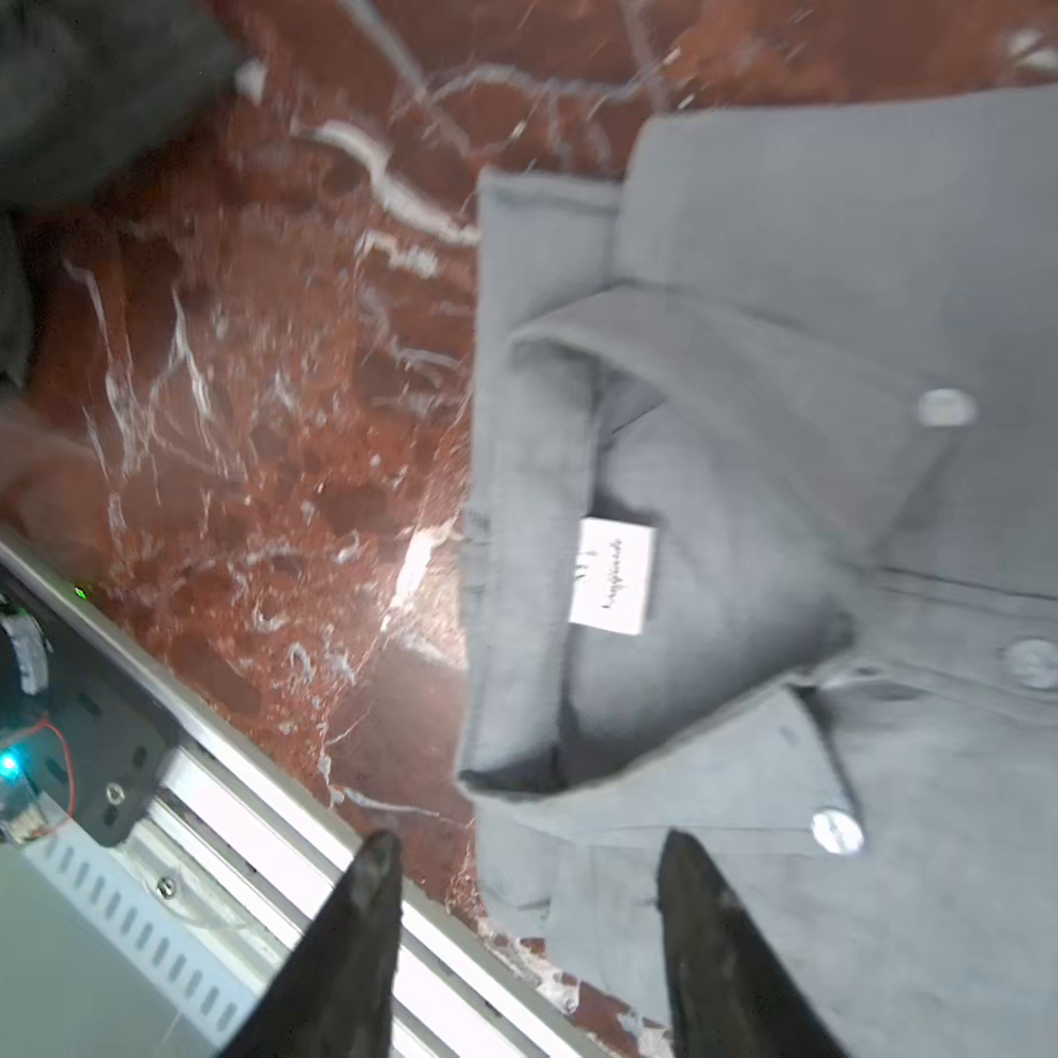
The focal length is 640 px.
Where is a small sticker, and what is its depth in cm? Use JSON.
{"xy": [611, 546], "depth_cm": 20.3}
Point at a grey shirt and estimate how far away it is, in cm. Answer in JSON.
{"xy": [950, 358], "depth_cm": 16.8}
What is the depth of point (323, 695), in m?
0.28
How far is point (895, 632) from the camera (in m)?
0.17
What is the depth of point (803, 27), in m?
0.21
